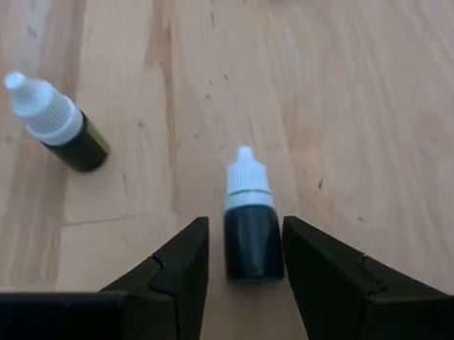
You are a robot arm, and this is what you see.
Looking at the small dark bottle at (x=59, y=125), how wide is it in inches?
I'd say 0.7 inches.
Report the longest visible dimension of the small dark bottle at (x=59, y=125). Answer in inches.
1.9 inches.
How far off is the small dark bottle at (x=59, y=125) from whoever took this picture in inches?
Close to 4.2 inches.
